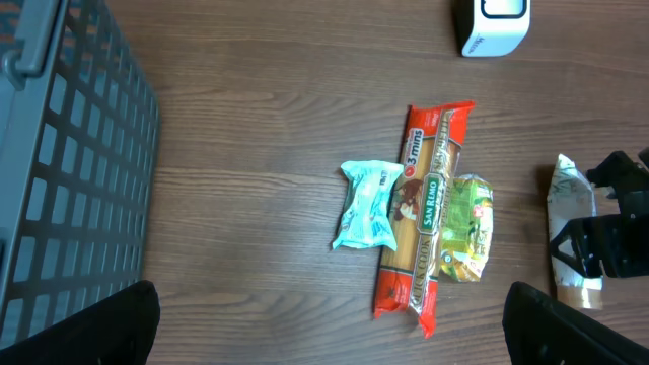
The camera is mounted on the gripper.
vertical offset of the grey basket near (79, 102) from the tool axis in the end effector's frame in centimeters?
up 1.7 centimetres
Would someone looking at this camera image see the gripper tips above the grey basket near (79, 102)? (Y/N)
N
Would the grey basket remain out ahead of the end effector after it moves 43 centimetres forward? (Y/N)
N
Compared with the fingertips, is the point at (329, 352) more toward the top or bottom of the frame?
bottom
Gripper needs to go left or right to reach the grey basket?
left
